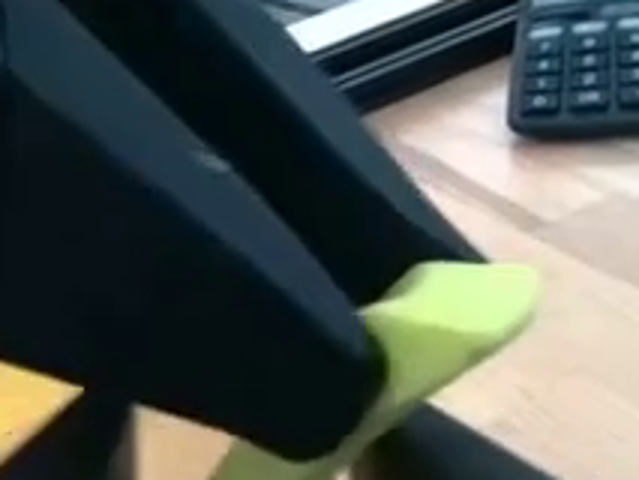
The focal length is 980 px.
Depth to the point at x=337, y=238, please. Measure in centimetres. I'd say 8.7 centimetres.
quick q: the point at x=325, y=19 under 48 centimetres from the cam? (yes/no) no
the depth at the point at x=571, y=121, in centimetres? 47.9 centimetres.
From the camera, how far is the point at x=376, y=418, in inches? I'd say 3.4 inches.
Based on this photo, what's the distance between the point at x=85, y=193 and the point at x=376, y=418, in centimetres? I'd say 3.2 centimetres.
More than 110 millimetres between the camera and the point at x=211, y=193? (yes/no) no
